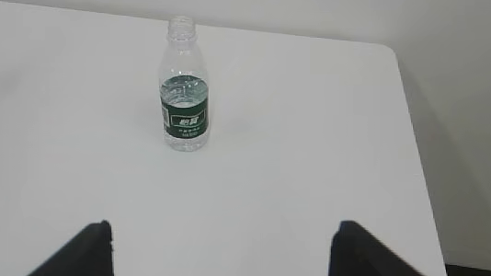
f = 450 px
Prompt: Confirm or deny: the bottle located at (183, 74) is wider than 10cm. Yes or no?
Response: No

